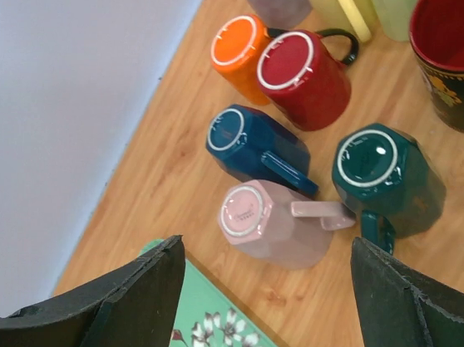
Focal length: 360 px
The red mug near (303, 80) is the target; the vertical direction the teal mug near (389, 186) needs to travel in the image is up.
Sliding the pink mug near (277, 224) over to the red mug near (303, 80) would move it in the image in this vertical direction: up.
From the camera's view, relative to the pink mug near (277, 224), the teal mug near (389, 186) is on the right.
